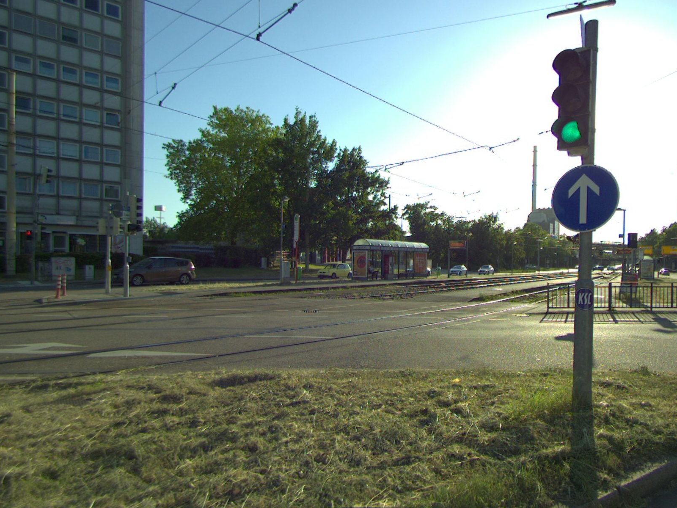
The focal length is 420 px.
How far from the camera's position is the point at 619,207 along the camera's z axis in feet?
12.3

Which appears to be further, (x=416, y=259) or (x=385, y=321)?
(x=416, y=259)

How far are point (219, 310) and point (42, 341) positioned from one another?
510 centimetres

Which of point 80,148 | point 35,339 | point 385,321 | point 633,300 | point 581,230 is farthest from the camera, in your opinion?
point 80,148

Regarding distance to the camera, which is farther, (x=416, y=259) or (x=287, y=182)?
(x=287, y=182)

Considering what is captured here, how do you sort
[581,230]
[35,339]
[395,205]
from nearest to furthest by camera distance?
1. [581,230]
2. [35,339]
3. [395,205]

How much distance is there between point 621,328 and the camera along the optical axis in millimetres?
9377

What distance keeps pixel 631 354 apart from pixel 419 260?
3151 centimetres

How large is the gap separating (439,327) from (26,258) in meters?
28.6

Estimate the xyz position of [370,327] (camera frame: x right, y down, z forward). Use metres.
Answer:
(0.75, 1.62, 9.52)

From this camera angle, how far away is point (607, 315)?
1169 centimetres

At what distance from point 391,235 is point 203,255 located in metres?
24.7

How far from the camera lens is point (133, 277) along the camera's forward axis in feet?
80.8

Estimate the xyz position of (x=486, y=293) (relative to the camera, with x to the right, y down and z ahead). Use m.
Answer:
(6.85, 1.74, 18.76)

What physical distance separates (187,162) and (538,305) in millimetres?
46632

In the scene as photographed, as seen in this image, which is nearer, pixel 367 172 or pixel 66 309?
pixel 66 309

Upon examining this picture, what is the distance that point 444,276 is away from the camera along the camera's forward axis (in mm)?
34242

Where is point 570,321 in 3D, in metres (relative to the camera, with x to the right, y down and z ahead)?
(6.15, 1.71, 10.64)

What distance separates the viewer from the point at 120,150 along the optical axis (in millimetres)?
37090

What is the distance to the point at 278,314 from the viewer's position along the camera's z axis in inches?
452

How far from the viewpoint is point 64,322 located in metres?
9.98

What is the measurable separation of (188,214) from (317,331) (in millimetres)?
43789

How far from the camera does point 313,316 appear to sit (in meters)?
11.1
